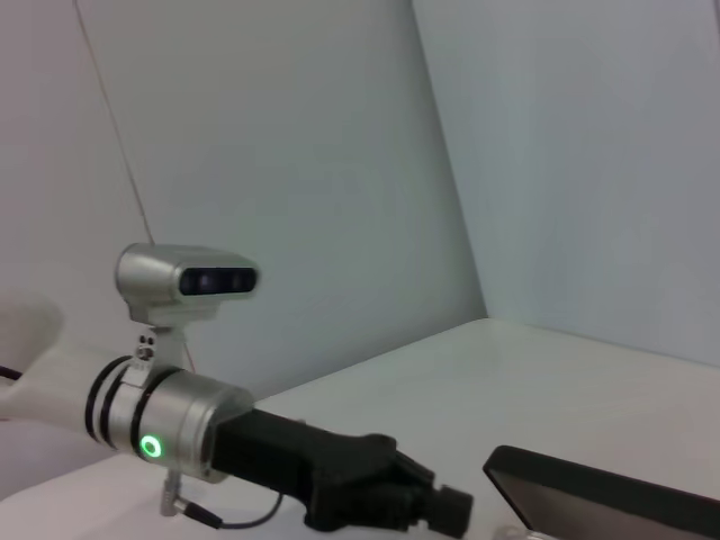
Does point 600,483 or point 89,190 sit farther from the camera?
Point 89,190
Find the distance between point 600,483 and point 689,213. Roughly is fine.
13 in
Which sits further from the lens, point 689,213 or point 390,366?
Point 390,366
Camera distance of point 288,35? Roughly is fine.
30 in
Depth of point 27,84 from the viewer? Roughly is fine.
27 in
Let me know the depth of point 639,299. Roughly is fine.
25 in
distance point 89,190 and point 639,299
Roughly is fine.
22 in
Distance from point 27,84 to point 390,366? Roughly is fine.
19 in
